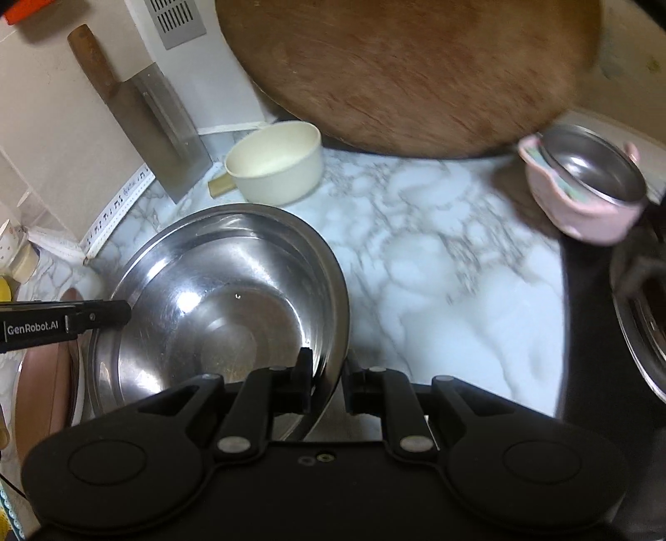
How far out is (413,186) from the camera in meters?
0.33

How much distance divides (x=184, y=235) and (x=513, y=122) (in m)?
0.34

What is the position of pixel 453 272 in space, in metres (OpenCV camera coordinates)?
(0.112, -0.009, 0.259)

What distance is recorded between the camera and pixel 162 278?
196 millimetres

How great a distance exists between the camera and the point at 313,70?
0.28m

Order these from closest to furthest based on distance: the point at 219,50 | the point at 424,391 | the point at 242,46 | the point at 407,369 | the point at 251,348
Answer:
the point at 424,391, the point at 251,348, the point at 407,369, the point at 242,46, the point at 219,50

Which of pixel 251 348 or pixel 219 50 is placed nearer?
pixel 251 348

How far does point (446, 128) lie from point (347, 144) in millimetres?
147

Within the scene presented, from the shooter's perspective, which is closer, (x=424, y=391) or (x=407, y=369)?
(x=424, y=391)

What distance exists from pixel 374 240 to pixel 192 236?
0.17 metres

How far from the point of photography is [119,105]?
10.95 inches

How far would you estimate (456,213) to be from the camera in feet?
0.97

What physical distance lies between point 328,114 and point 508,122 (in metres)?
0.21

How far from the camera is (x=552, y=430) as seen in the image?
52 millimetres

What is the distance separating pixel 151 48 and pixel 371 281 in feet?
1.43

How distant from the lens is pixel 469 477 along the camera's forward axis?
0.04m

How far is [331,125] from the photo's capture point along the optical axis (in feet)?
1.11

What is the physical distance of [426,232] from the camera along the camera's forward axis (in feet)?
0.95

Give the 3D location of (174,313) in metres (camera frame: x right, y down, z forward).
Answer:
(-0.106, 0.021, 0.197)

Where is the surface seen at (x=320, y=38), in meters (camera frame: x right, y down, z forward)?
(-0.006, -0.245, 0.239)

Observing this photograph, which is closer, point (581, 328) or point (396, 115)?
point (581, 328)

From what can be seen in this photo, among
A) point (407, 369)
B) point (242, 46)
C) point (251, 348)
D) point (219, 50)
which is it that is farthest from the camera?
point (219, 50)

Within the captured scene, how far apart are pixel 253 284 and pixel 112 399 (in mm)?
121
